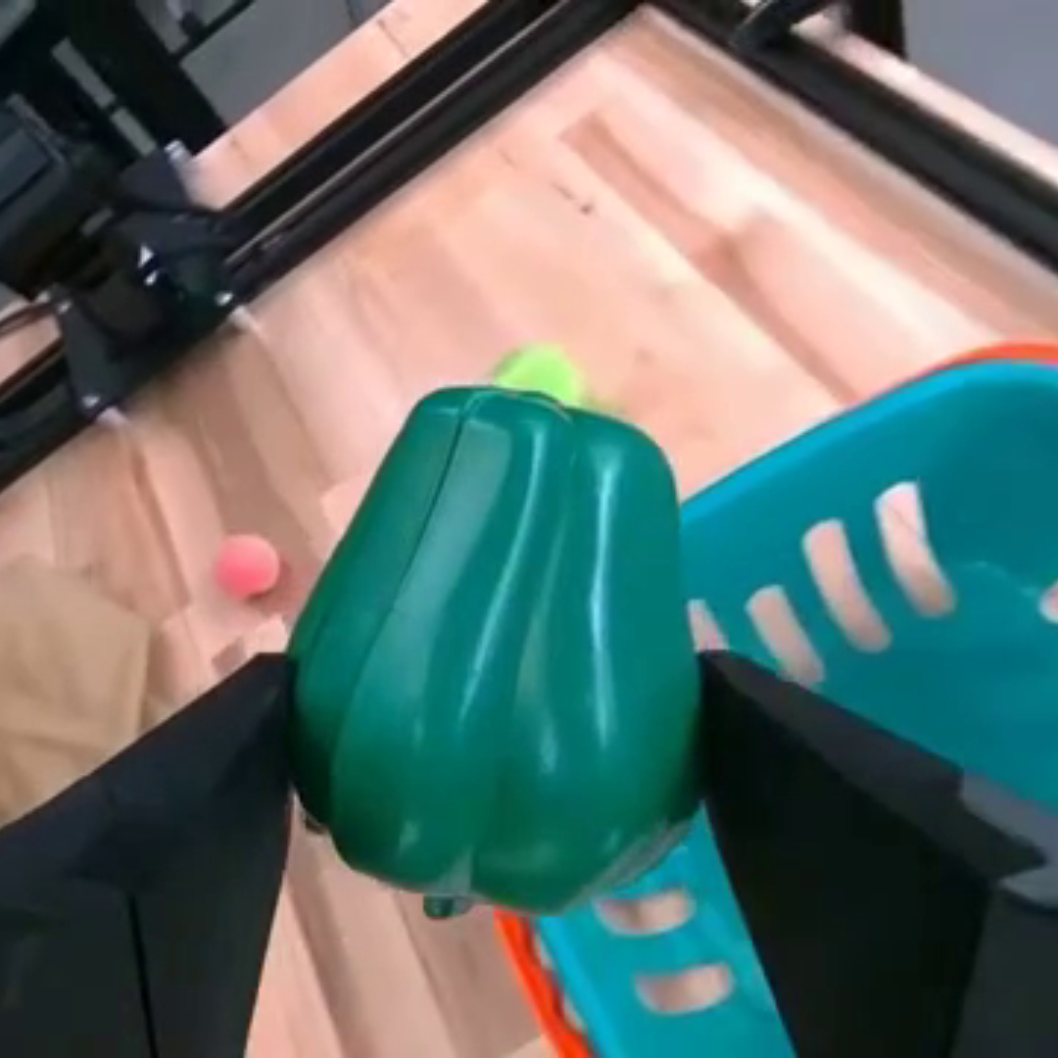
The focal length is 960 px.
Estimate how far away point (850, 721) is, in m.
0.085
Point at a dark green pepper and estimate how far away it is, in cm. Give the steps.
Location: (486, 648)
Endpoints: (485, 385), (503, 905)
Apparent span = √((503 - 485)² + (905 - 385)²) = 520 px
Real span ≈ 5.5 cm
Depth = focal length × real span / apparent span = 960 × 5.5 / 520 = 10.2 cm
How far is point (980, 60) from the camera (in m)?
1.477
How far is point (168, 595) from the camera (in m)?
0.525
